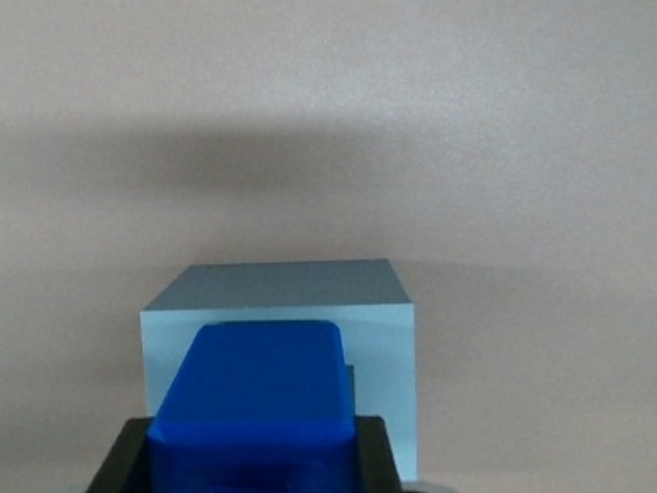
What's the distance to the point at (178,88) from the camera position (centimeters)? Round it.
28
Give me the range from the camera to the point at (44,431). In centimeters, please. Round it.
30
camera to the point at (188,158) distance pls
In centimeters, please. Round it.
28
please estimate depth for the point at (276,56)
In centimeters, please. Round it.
28
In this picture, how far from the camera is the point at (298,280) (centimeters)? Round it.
26
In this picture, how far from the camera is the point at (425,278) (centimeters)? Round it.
29
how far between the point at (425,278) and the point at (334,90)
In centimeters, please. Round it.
9
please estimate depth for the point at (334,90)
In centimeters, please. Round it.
28
